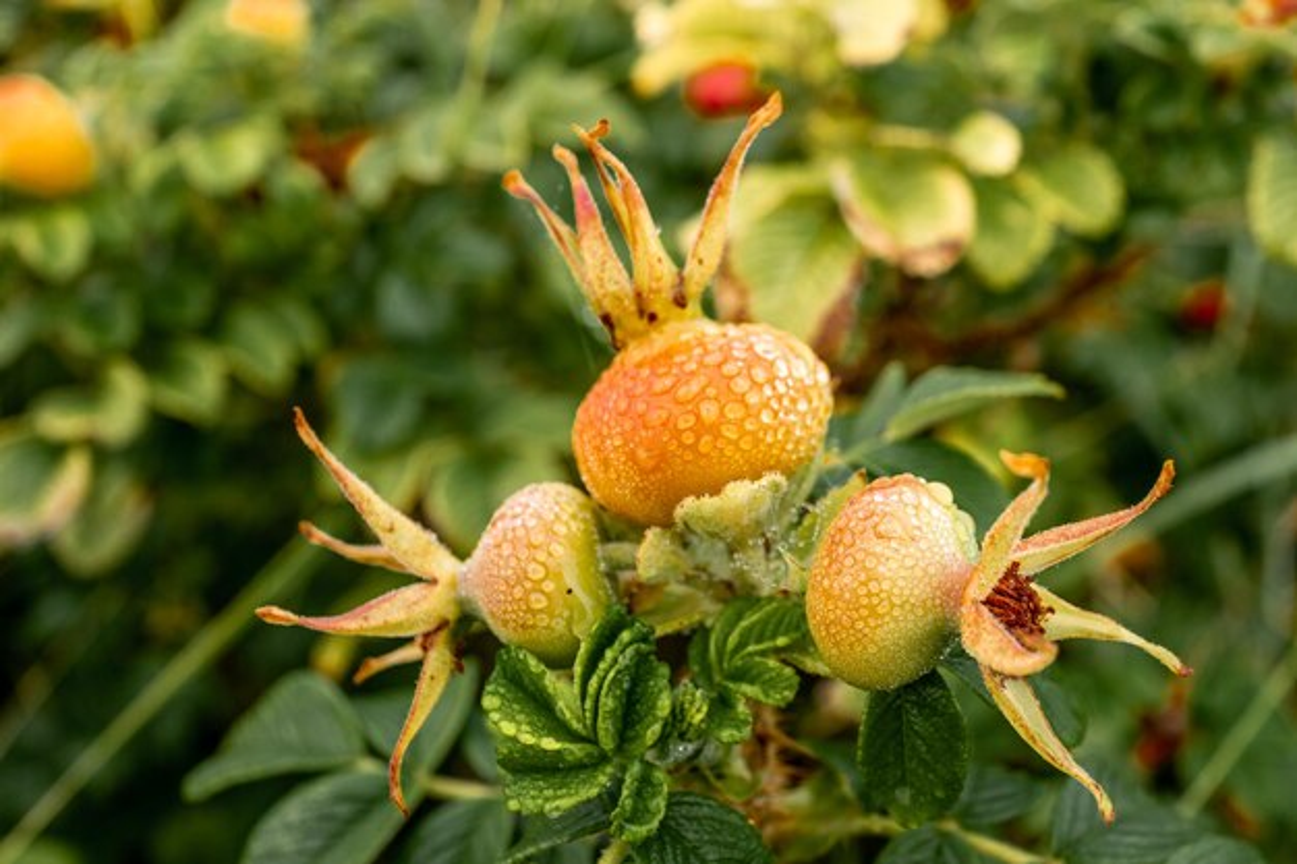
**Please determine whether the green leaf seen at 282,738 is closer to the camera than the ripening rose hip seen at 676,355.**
no

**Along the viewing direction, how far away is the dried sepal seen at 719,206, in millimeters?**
around 177 mm

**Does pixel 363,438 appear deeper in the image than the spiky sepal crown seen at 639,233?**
yes

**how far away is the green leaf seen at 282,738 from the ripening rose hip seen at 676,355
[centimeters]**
around 8.1 cm

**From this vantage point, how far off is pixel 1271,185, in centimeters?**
around 27.1 cm

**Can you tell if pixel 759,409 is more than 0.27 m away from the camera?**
no

